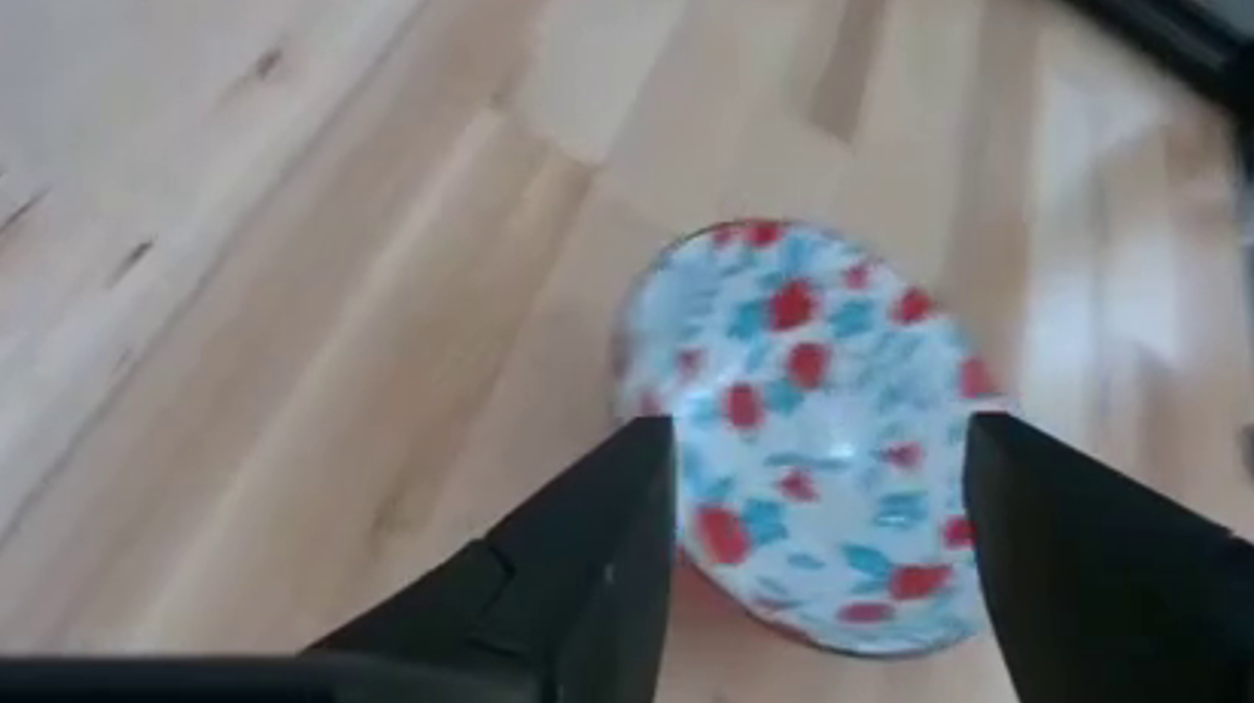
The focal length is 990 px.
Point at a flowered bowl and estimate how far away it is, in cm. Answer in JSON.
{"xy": [817, 378], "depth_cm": 30.3}
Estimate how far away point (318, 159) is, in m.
0.284
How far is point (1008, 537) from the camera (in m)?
0.093
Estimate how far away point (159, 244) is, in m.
0.249
